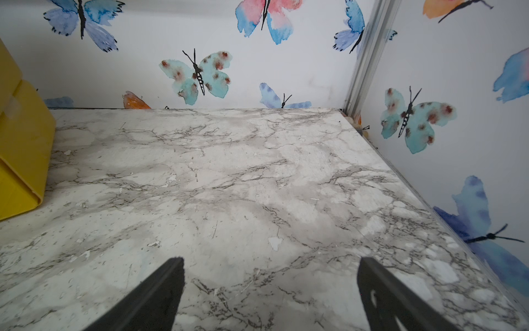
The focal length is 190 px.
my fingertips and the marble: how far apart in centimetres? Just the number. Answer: 15.4
